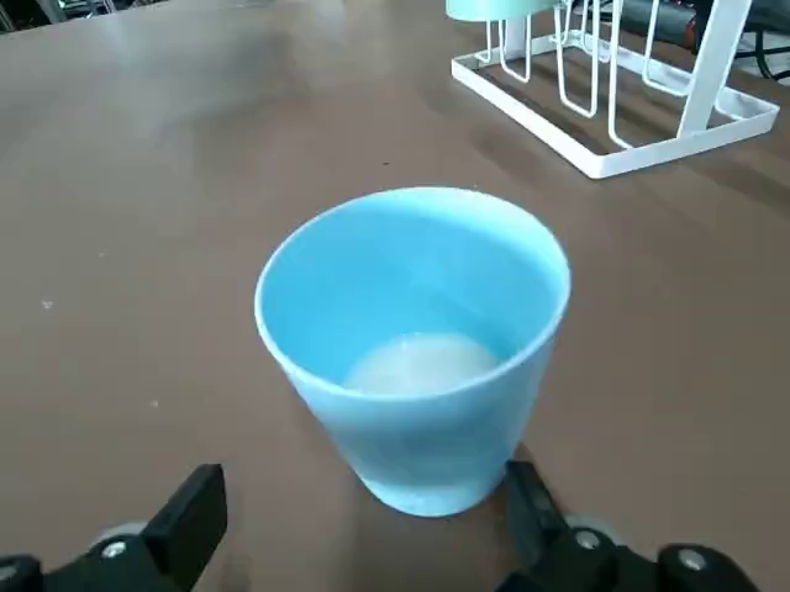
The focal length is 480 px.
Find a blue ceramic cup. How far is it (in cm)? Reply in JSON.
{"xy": [415, 352], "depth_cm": 17.4}
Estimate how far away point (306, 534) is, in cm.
15.7
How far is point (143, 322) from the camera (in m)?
0.246
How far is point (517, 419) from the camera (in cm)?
12.9
